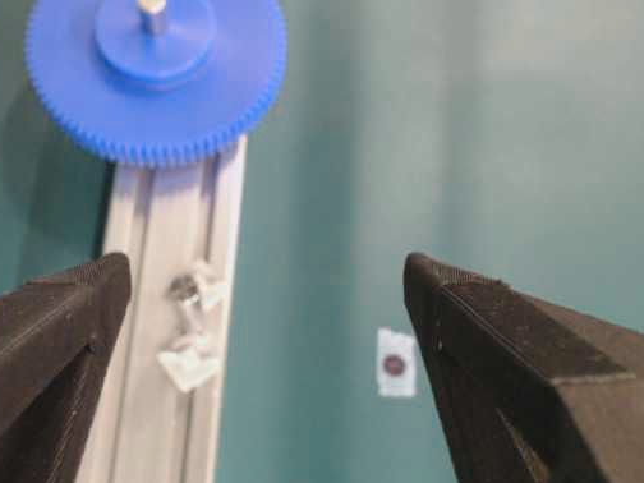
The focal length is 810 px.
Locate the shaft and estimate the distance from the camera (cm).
(x=152, y=8), 34.3 cm

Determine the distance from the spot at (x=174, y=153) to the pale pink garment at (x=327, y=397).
I can't spot any pale pink garment.

